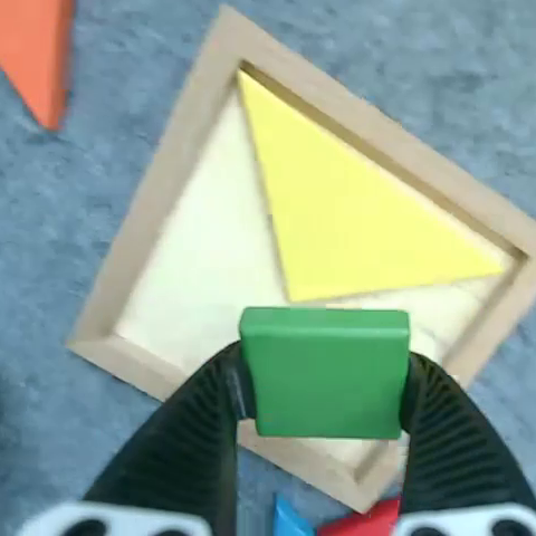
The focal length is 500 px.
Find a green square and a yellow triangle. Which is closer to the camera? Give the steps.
Green square: pixel (329, 367), depth ≈ 11.7 cm
Yellow triangle: pixel (354, 233), depth ≈ 15.6 cm
Comparison: 11.7 < 15.6
Closer to the camera: green square
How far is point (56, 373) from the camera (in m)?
0.185
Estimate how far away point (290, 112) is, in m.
0.146
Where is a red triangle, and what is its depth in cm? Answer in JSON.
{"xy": [25, 34], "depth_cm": 14.1}
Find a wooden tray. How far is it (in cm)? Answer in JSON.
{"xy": [175, 284], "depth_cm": 17.1}
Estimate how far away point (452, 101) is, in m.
0.152
